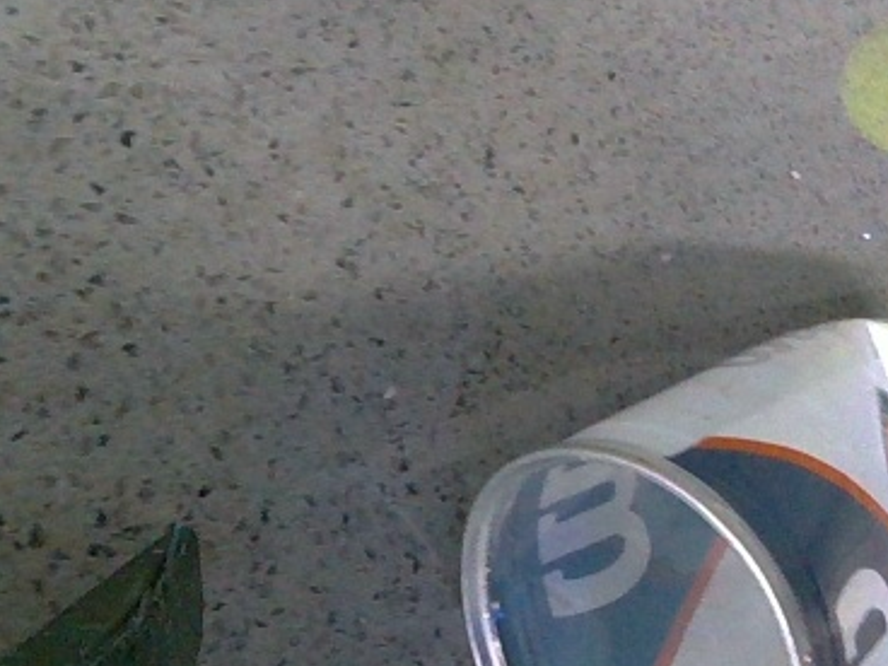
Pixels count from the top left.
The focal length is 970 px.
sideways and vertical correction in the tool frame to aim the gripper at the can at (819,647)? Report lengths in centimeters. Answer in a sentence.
In the gripper frame, pointing the fingers straight at the can at (819,647) calls for a shift of 3.9 cm right and 3.7 cm down.
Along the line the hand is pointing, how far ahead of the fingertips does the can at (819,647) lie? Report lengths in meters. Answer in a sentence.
The remaining forward travel before the fingers are even with the can at (819,647) is 0.025 m.
